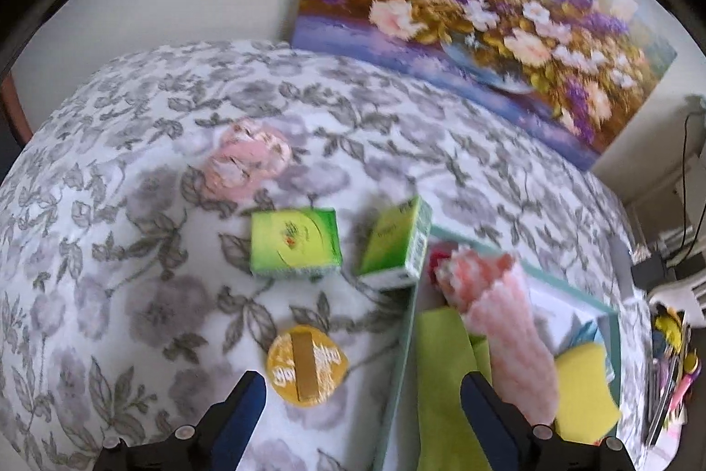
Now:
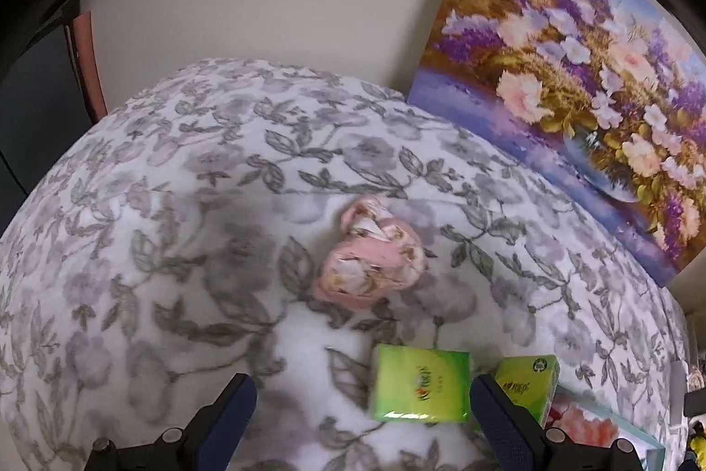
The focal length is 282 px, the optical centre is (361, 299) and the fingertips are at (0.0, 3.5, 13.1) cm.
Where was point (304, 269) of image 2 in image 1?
[199, 184]
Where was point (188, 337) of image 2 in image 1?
[118, 259]
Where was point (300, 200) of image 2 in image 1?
[193, 137]
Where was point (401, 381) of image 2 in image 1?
[271, 237]
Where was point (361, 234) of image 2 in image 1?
[234, 142]
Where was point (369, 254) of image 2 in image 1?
[238, 153]
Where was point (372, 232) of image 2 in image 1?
[242, 139]
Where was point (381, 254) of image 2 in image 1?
[249, 151]
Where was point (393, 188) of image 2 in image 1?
[271, 113]
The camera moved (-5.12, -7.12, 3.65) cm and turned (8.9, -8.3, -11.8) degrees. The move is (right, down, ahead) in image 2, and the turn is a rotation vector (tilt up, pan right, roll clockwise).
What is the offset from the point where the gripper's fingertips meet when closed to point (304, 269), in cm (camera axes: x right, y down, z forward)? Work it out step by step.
Match in image 1: (199, 184)
Lens distortion: too large to triangulate
Depth: about 20.7 cm
Right of the camera = (x - centre x) * depth / focal length = (304 - 361) * 20.7 / 282 = -4.2 cm
Down from the camera = (y - centre y) * depth / focal length = (269 - 299) * 20.7 / 282 = -2.2 cm
From the fingertips = (right, down, depth) - fingertips = (-4.2, -2.2, 20.7) - (0.0, 3.5, 13.1) = (-4.2, -5.7, 7.6) cm
Between the fingers? no
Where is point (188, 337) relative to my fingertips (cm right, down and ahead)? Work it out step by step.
Match in image 1: (118, 259)
Lens distortion: too large to triangulate
Depth: about 17.1 cm
Right of the camera: about -12.2 cm
Down from the camera: about 2.7 cm
From the fingertips = (right, down, depth) - fingertips = (-12.2, 2.7, 17.1) - (0.0, 3.5, 13.1) = (-12.2, -0.8, 4.0) cm
Between the fingers? no
